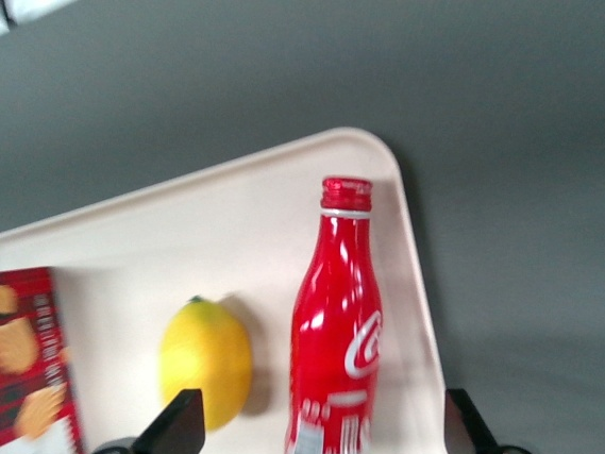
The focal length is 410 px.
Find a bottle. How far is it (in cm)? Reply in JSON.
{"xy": [336, 326], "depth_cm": 22.1}
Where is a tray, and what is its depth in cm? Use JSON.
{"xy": [223, 233], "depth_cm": 28.9}
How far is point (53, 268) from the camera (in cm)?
33.0
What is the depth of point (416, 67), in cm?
24.9
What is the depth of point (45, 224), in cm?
32.8
